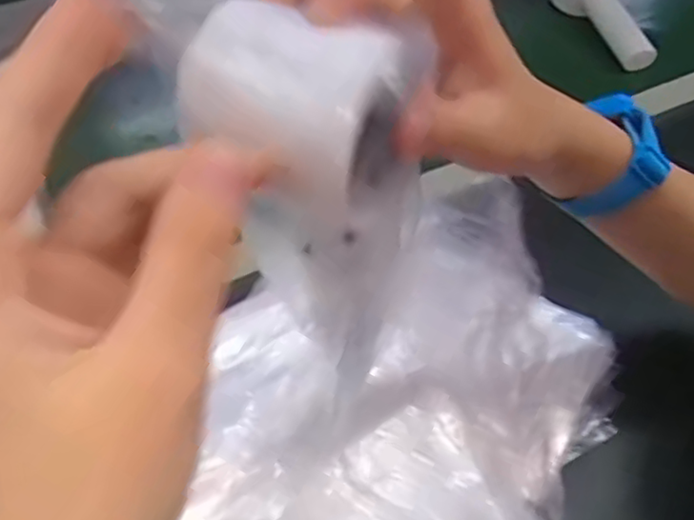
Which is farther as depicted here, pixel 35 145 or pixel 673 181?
pixel 673 181

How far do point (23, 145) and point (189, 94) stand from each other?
42mm

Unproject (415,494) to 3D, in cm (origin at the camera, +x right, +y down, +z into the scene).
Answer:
(3.7, 12.8, 35.3)

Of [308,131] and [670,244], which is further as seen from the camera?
[670,244]

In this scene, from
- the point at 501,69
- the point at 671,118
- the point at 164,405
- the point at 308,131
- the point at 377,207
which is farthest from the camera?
the point at 671,118

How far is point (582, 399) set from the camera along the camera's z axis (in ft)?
1.40

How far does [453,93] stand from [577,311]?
26.8 centimetres

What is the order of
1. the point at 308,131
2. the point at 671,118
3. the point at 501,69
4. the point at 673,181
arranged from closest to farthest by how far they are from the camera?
the point at 308,131 < the point at 501,69 < the point at 673,181 < the point at 671,118

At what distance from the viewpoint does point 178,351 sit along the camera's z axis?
0.477 feet

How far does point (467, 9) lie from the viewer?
0.22 meters

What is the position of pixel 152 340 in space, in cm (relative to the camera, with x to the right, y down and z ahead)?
(-4.0, 1.7, 14.4)

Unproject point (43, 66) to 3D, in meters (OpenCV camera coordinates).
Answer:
(-0.067, -0.043, 0.162)

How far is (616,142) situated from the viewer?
0.29 metres

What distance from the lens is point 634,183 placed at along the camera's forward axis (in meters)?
0.30

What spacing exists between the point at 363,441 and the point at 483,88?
212mm

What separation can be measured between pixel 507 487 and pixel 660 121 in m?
0.43

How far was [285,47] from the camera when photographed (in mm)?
184

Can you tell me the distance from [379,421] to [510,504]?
8.6 cm

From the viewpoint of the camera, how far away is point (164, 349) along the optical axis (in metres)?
0.14

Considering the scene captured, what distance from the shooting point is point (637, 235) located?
0.34 metres

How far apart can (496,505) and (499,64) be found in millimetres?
236

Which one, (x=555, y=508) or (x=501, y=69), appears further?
(x=555, y=508)

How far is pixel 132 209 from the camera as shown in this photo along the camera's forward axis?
0.594 feet
